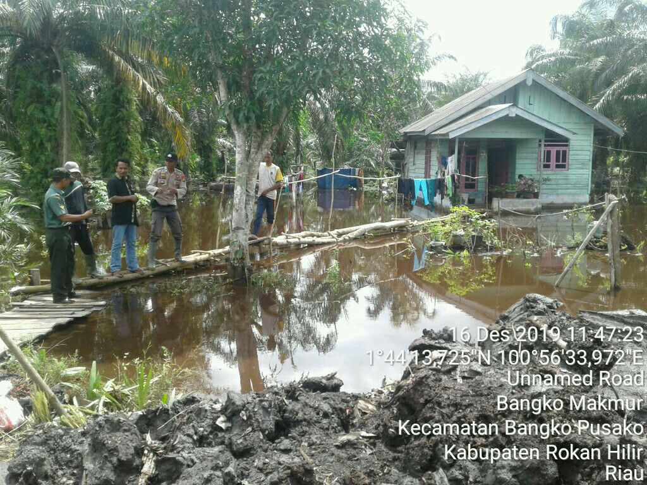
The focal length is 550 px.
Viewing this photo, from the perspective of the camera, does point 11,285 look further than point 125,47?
No

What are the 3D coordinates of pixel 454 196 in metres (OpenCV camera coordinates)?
(4.38, -1.53, 18.28)

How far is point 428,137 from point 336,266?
11929 mm

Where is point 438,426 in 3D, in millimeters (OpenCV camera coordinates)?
(714, 1146, 3402)

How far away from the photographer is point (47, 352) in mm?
5691

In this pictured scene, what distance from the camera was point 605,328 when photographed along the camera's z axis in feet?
15.6

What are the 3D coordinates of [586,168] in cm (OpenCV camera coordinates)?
(975, -273, 2025)

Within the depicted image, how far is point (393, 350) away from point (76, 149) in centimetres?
1350

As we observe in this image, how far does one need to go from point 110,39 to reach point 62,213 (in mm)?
9764

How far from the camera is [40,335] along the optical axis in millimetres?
5750

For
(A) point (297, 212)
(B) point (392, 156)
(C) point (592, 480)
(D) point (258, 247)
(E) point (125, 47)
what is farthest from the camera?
(B) point (392, 156)

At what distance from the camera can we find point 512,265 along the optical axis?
10.2 m

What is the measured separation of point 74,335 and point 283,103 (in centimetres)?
425

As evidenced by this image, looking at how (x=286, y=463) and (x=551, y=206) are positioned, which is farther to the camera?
(x=551, y=206)

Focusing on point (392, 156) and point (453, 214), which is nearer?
point (453, 214)

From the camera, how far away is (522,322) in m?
4.85

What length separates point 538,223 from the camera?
15.8 meters

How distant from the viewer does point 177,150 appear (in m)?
17.5

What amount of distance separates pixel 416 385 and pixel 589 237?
5345 millimetres

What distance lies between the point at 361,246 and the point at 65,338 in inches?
291

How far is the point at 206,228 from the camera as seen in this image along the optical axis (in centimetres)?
1496

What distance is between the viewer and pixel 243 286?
8.63 m

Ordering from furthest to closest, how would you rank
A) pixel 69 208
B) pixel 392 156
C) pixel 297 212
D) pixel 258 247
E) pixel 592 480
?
pixel 392 156 → pixel 297 212 → pixel 258 247 → pixel 69 208 → pixel 592 480
